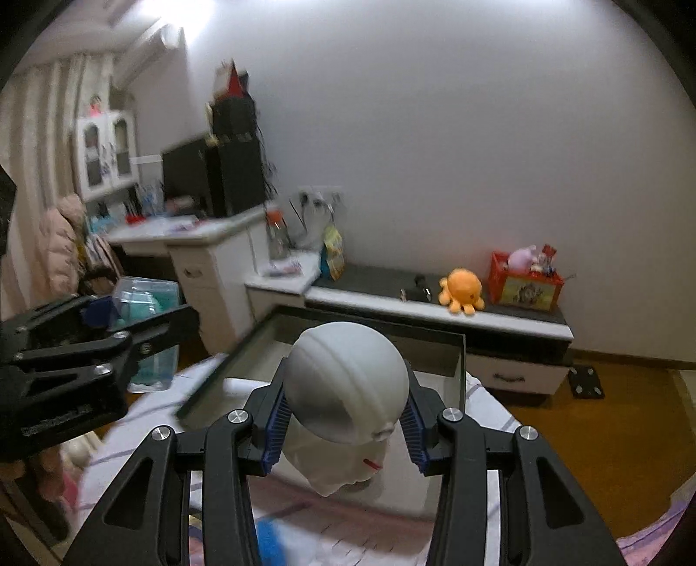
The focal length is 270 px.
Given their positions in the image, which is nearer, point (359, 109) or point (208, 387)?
point (208, 387)

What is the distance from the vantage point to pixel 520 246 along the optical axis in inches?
40.77

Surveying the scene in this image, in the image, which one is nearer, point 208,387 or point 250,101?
point 208,387

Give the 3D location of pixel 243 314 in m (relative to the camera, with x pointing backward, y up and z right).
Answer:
(-1.204, -0.074, -0.468)

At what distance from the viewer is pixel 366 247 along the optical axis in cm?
131.4

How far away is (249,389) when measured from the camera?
257 millimetres

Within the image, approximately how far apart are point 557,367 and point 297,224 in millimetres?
1422

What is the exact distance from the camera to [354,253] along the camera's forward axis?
135.3 cm

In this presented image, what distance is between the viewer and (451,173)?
3.283 feet

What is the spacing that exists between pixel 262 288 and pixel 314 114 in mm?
862

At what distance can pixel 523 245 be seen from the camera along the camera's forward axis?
102.7 cm

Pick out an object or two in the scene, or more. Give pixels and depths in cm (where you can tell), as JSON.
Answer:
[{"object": "shallow tray", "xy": [459, 360]}, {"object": "round counter", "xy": [492, 407], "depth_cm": 27.0}]

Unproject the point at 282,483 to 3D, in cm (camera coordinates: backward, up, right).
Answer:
(-18.2, -15.5, -5.1)

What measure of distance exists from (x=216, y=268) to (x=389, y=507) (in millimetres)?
1030

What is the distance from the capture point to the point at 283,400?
92 millimetres

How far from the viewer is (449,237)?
114.9 cm

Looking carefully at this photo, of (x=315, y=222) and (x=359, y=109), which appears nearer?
(x=359, y=109)

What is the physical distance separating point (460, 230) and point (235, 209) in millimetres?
1023
